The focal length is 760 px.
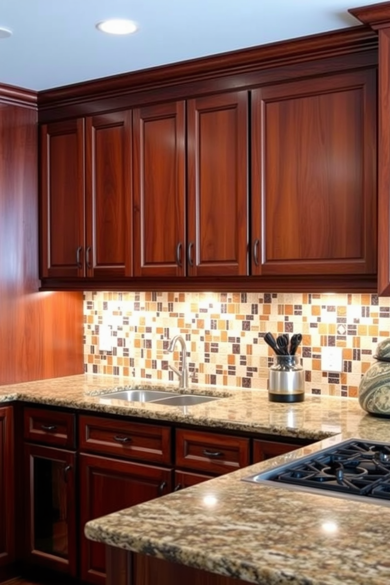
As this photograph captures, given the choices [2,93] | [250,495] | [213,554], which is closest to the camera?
[213,554]

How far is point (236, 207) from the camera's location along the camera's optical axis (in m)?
3.36

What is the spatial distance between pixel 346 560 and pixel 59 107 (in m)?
3.14

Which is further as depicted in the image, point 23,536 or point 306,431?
point 23,536

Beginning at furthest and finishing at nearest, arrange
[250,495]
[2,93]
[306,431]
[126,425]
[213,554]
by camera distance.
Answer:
[2,93] → [126,425] → [306,431] → [250,495] → [213,554]

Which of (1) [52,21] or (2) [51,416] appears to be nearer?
(1) [52,21]

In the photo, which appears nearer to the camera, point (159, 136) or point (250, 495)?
point (250, 495)

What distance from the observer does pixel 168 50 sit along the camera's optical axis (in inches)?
129

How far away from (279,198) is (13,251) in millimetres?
1489

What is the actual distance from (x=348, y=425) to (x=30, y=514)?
170 cm

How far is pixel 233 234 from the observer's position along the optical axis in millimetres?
3375

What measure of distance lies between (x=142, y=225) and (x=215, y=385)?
87cm

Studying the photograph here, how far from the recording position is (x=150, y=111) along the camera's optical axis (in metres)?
3.64

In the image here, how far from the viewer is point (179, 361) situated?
13.0 feet

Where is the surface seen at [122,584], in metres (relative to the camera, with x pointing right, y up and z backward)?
(-0.16, -0.65, -1.71)

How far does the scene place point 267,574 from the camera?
1.35m

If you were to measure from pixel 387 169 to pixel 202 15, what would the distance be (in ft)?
2.94

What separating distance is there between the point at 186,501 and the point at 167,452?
1.35m

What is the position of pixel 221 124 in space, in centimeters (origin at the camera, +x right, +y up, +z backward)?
(12, 75, -341)

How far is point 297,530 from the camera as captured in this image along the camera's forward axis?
1.55 m

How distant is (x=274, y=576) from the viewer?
4.40 ft

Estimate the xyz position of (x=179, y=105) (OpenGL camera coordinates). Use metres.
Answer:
(-0.07, 0.87, -3.54)

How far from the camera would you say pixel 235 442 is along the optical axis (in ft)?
9.54
